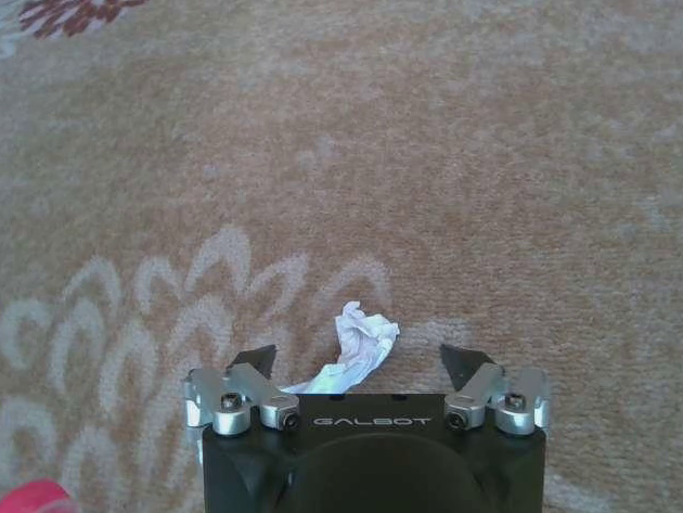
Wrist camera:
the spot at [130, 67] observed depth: 42.5 cm
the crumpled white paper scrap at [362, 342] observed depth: 21.8 cm
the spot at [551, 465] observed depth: 18.1 cm
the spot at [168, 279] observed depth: 27.5 cm
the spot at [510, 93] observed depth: 30.3 cm
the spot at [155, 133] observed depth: 35.8 cm
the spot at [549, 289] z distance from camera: 22.3 cm
